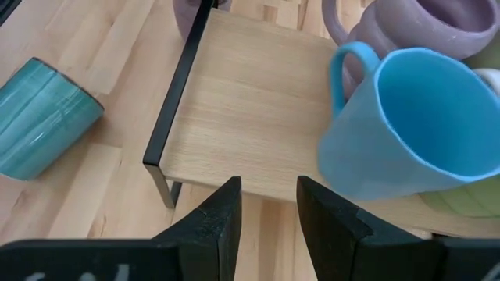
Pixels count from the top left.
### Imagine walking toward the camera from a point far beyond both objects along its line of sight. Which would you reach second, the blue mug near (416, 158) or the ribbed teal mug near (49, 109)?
the blue mug

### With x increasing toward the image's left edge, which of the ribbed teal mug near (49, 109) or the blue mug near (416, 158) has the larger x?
the ribbed teal mug

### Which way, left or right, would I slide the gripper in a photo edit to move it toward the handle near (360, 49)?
right

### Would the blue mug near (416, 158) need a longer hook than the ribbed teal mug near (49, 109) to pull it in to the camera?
no

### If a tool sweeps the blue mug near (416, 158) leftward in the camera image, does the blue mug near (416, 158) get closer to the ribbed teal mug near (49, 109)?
yes

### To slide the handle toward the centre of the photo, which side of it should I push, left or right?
right

